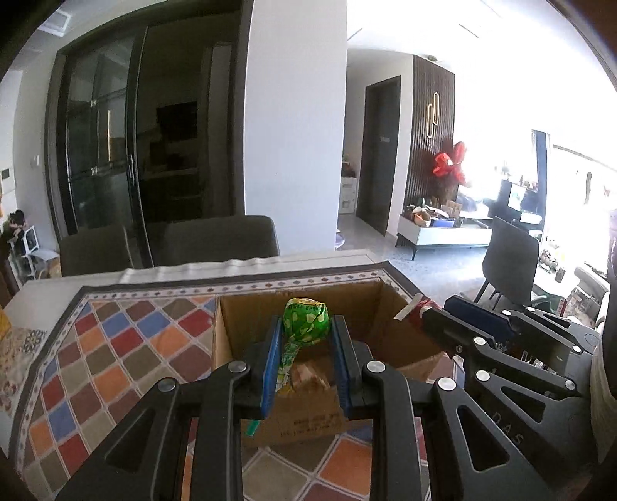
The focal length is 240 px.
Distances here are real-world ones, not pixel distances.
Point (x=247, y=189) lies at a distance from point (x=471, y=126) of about 9.5ft.
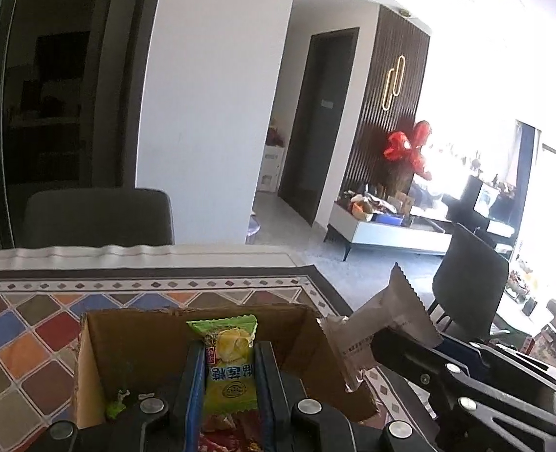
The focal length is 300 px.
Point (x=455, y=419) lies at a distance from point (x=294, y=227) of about 9.5ft.
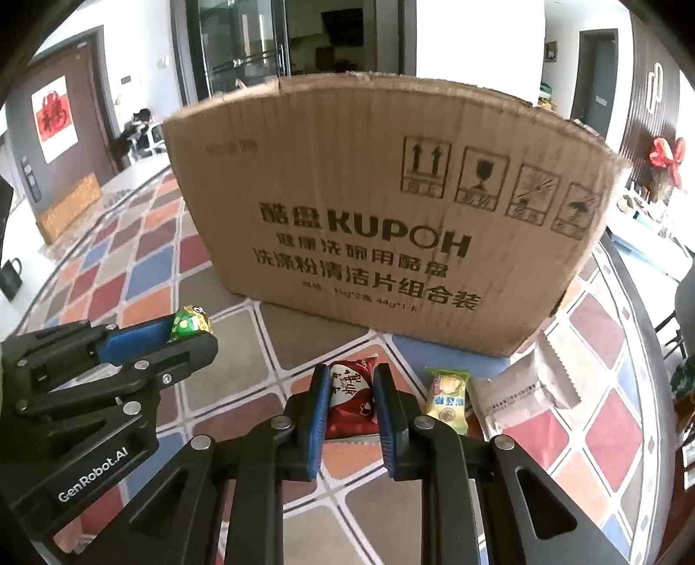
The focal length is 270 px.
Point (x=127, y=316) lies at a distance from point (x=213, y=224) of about 0.5ft.
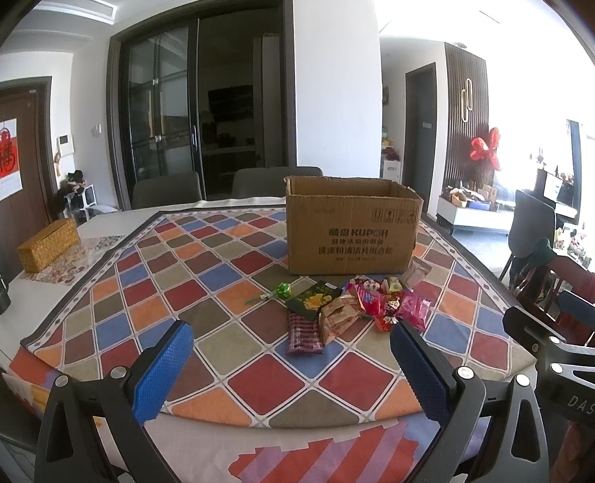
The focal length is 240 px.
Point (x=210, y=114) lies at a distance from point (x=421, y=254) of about 10.4ft.
